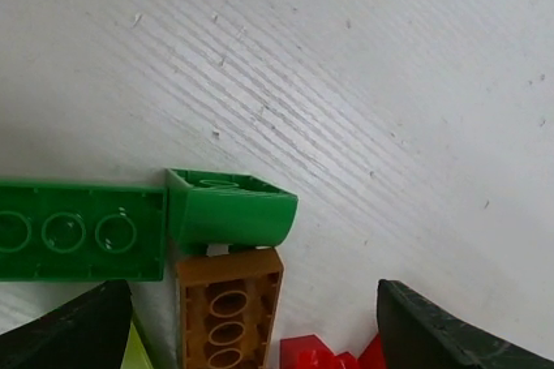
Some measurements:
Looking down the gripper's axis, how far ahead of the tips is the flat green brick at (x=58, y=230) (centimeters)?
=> ~2 cm.
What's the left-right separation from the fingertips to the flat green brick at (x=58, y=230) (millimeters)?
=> Left 61 mm.
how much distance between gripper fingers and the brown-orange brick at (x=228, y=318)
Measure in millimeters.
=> ~22 mm.
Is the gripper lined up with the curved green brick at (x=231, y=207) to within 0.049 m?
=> Yes.
